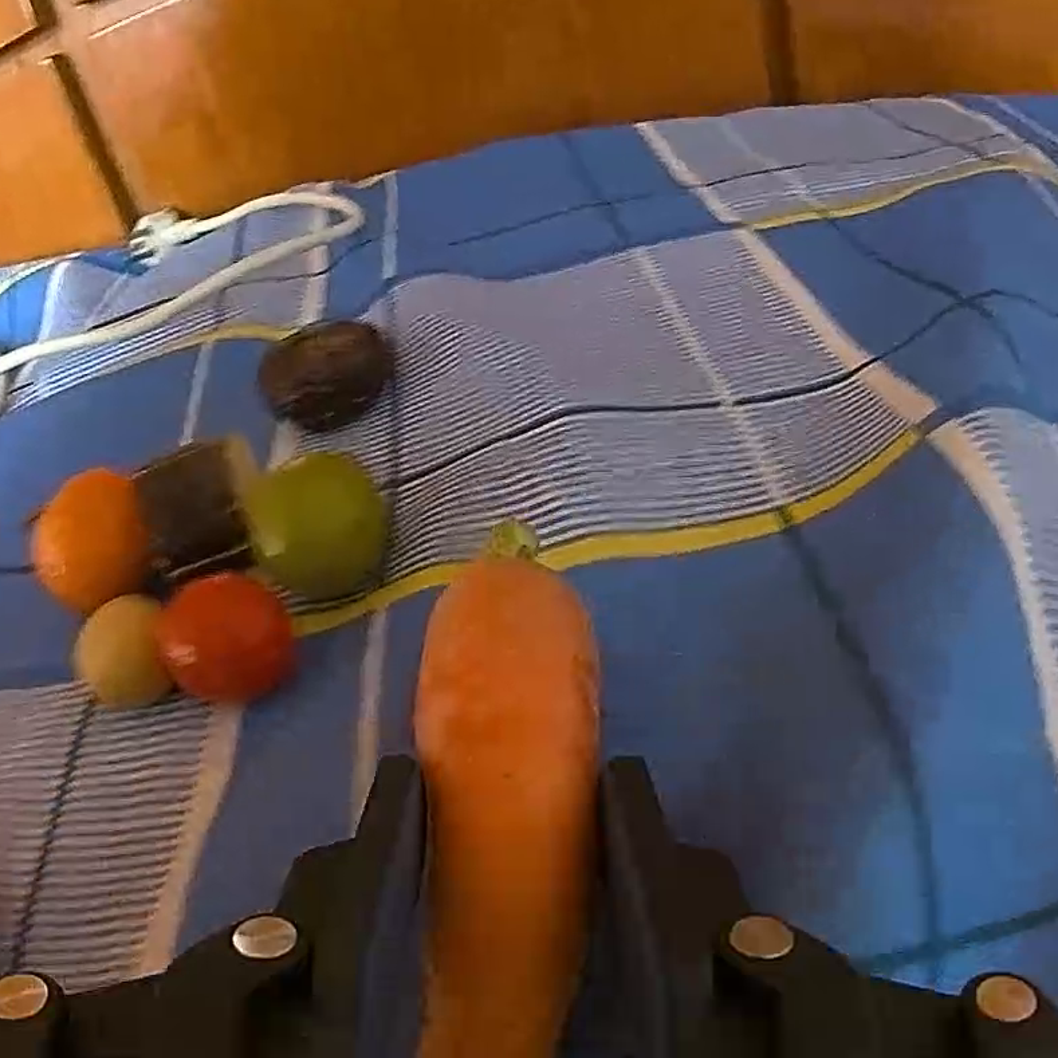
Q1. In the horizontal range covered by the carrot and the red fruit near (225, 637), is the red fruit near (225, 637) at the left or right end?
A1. left

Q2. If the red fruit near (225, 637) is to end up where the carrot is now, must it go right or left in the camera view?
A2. right

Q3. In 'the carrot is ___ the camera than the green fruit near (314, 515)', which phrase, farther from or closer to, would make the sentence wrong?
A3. farther from

